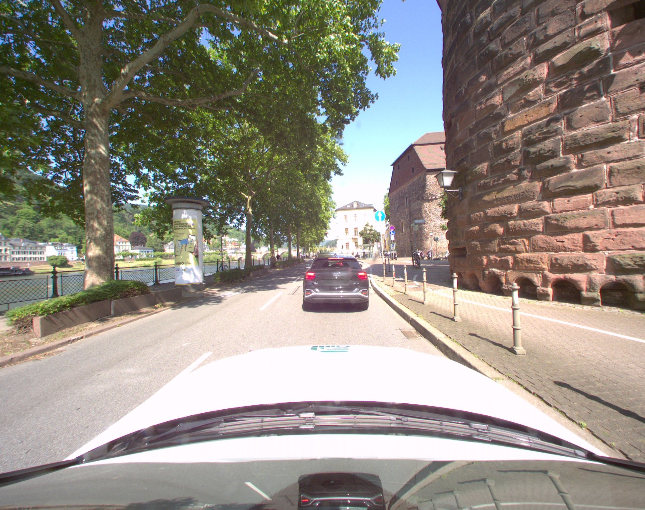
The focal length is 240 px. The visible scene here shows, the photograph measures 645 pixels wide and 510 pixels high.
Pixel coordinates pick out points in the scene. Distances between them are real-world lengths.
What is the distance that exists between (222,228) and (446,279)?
20.6 m

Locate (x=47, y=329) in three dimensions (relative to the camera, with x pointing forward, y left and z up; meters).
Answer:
(4.95, 5.73, -1.53)

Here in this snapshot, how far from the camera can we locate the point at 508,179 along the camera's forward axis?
6120 millimetres

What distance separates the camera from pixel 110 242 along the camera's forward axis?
23.7 ft

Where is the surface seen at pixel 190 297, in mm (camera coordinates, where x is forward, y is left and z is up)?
(9408, 5318, -1706)

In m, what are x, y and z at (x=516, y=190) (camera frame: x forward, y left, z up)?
(5.97, -4.69, 1.54)

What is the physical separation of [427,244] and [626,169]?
3751 cm

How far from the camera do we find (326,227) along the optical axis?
44098 mm

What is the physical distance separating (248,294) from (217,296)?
1.52 m

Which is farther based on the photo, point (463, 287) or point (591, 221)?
point (463, 287)

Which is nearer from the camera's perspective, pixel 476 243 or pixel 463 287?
pixel 476 243

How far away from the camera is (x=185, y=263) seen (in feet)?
36.2

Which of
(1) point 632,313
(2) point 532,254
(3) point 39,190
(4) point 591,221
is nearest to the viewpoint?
(1) point 632,313

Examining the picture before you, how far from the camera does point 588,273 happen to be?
5.05m

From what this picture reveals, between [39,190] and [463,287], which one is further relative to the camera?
[39,190]

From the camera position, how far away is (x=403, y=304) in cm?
632

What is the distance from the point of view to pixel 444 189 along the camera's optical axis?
25.1 ft

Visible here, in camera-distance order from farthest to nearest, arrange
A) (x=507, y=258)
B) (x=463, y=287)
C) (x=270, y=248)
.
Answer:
(x=270, y=248) → (x=463, y=287) → (x=507, y=258)

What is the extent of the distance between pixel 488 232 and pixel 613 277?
8.06 feet

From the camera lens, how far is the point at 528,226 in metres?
5.77

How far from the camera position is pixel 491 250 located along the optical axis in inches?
261

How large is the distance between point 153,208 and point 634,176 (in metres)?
26.3

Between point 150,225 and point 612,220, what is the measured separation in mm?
25753
